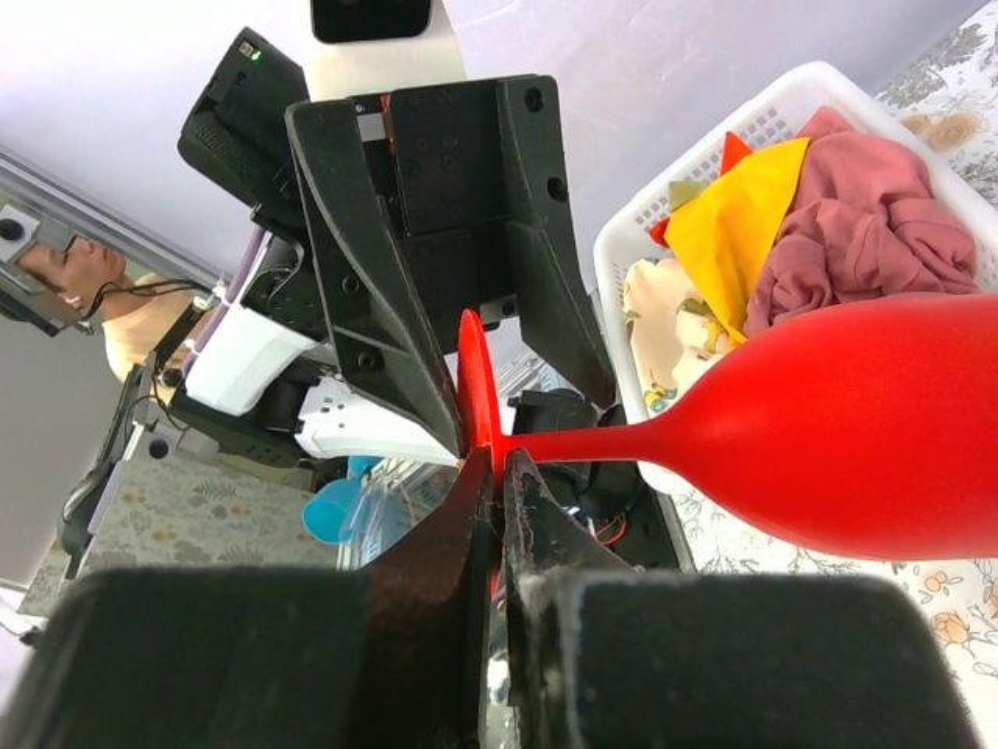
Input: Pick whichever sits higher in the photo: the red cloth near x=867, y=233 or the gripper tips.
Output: In the photo, the red cloth near x=867, y=233 appears higher than the gripper tips.
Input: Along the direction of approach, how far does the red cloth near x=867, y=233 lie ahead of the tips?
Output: About 244 millimetres, forward only.
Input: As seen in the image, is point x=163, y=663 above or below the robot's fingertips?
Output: In the image, point x=163, y=663 is below the robot's fingertips.
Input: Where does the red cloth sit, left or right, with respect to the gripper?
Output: That's right.
